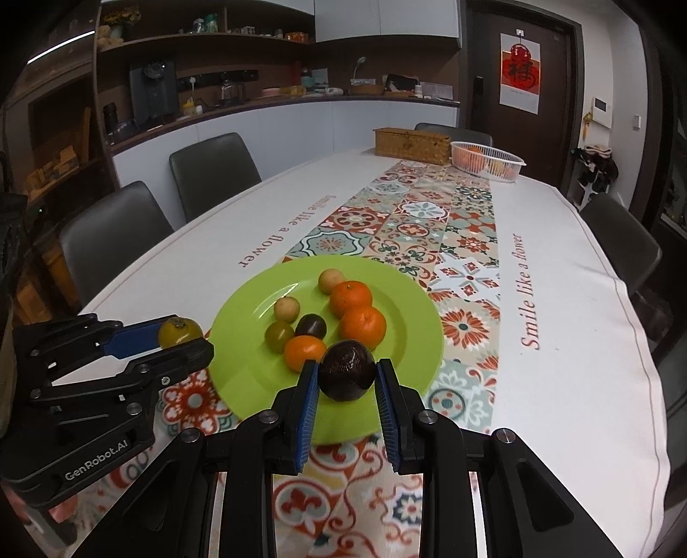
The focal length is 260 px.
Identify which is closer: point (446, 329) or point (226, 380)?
point (226, 380)

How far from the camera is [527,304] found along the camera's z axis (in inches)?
10.91

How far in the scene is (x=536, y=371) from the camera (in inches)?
8.18

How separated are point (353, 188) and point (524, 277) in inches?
16.22

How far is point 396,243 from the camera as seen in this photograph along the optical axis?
1.258 feet

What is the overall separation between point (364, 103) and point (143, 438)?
6.660ft

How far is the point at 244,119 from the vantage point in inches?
39.67

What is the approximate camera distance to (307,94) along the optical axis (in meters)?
1.663

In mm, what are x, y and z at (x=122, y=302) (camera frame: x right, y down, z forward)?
(-356, 11, 306)

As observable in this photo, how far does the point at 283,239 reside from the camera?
0.404 m

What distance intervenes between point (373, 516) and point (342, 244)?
13.29 inches

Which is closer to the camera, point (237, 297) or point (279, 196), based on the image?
point (237, 297)

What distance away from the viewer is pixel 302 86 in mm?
1656

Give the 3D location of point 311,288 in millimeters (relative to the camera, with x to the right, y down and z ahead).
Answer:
(-41, -8, 299)

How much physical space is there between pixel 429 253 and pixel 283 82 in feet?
7.004

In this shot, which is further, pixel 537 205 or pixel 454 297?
pixel 537 205

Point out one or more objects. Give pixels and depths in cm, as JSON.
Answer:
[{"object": "dark purple passion fruit", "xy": [347, 370], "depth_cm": 11.1}]

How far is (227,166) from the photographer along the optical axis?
0.929 m
